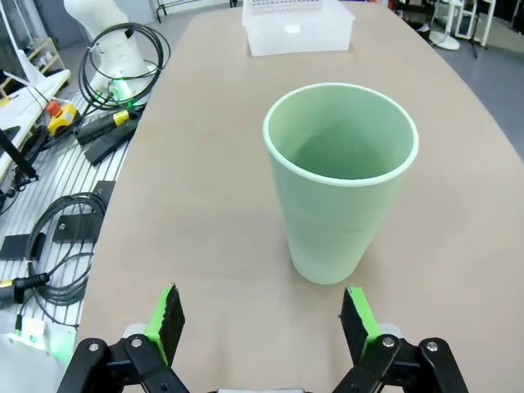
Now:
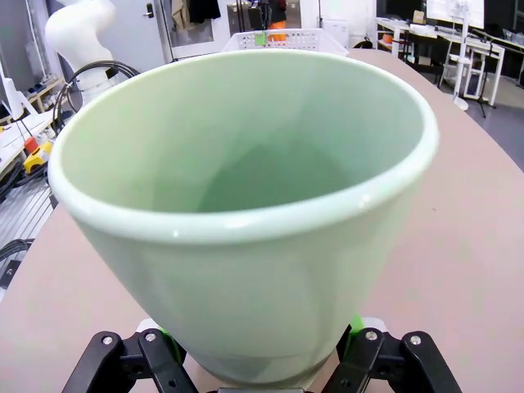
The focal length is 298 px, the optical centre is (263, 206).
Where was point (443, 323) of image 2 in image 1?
[434, 222]
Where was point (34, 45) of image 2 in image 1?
[17, 12]
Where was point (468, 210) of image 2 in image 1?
[451, 148]
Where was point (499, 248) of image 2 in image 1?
[473, 176]
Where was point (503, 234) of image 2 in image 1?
[476, 166]
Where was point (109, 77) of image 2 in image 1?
[128, 37]
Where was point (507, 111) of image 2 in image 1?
[499, 53]
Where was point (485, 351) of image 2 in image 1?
[463, 241]
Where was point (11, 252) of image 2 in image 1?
[58, 209]
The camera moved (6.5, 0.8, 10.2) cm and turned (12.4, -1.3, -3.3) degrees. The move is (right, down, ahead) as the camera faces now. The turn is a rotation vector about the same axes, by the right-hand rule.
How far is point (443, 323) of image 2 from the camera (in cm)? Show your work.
In image 1: (434, 222)
Lens distortion: too large to triangulate
Estimated depth ≈ 16.8 cm
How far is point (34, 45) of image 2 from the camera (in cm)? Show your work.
In image 1: (17, 12)
Lens distortion: too large to triangulate
Estimated depth ≈ 223.1 cm
